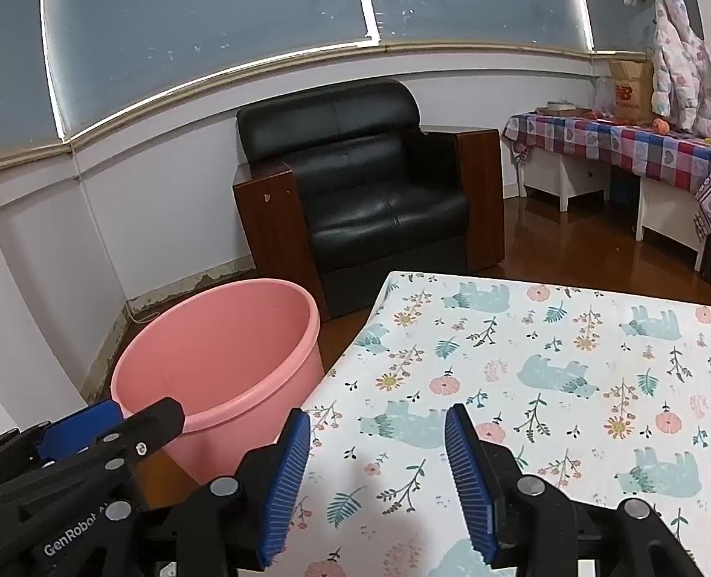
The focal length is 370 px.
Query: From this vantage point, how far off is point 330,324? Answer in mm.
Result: I'd say 1279 millimeters.
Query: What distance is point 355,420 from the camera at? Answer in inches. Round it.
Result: The depth is 10 inches.
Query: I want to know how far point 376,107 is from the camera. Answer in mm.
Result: It's about 1539 millimeters away.
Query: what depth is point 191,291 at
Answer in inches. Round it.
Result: 72 inches from the camera.
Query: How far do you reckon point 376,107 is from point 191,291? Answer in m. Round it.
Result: About 1.29 meters.
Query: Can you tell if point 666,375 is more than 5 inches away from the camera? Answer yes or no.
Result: Yes
